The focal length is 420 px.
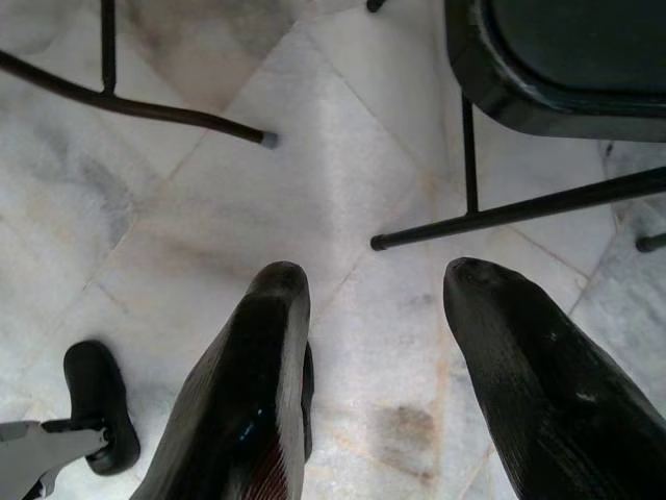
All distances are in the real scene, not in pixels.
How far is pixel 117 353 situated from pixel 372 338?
38.6 cm

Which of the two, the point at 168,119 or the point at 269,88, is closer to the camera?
the point at 168,119

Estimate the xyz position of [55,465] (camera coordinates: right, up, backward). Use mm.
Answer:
(-320, -256, -486)

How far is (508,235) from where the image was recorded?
66.4 centimetres

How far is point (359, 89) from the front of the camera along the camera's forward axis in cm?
68.7

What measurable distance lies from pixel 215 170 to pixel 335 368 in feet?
1.186

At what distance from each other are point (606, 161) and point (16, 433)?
0.891 m

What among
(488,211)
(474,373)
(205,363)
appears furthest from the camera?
(488,211)

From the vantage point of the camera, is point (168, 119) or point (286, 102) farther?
point (286, 102)

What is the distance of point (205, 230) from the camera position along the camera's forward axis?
0.656 metres

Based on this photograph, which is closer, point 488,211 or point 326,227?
point 488,211

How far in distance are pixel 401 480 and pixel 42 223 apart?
2.213ft

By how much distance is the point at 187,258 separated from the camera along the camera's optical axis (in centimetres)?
65.0

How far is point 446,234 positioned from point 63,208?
0.584m

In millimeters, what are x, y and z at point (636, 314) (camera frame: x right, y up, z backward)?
(481, -109, -653)

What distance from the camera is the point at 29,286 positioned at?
64.1 centimetres

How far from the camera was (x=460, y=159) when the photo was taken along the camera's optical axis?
0.675m

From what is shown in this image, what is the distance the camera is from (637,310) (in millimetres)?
654

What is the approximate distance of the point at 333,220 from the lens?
661 mm

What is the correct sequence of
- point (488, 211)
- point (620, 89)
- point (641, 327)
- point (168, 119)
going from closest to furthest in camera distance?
point (620, 89)
point (488, 211)
point (168, 119)
point (641, 327)

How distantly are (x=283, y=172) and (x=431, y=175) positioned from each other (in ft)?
0.779

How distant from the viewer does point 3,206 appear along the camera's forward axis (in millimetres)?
657

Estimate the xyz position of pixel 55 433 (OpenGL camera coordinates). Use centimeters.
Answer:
(-32.2, -22.1, -48.7)
